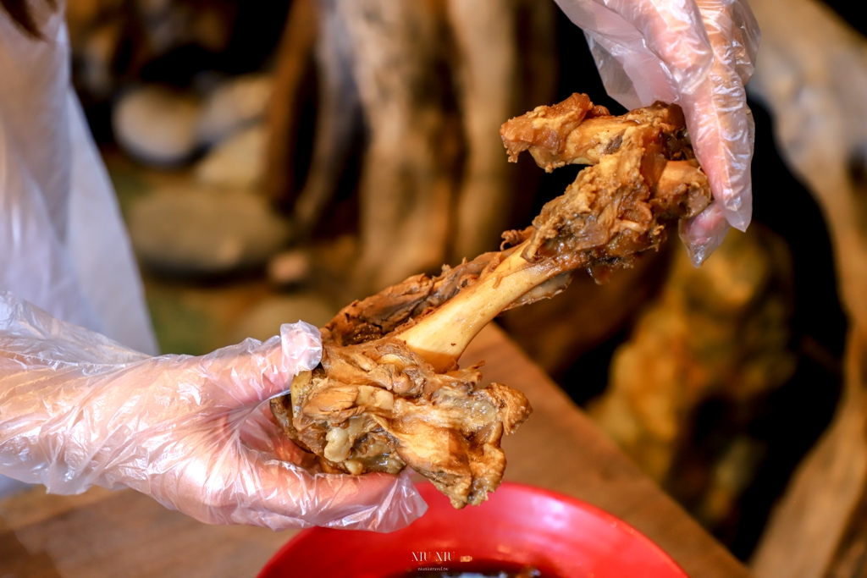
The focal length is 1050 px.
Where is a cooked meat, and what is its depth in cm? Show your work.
Position in the image: (438, 316)
Edges: (327, 469), (677, 108)
Size in the image = sqrt((677 - 327)^2 + (469 - 108)^2) = 503 px
Real size ≈ 24.0 cm
Depth = focal length * real size / size in the image = 1050 * 24.0 / 503 = 50.1 cm
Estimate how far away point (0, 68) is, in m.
0.622
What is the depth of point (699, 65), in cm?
49.6
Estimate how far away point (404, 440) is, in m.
0.484
